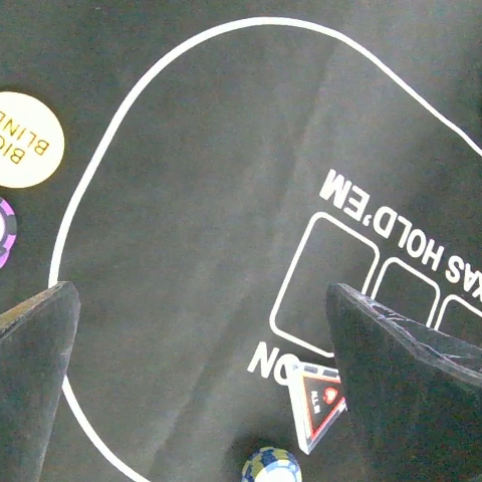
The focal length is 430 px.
The straight-line distance between the gripper tips and the triangular marker is 8.1 inches.
The chip at [274, 459] is located 7.8 inches from the end effector's fingertips.
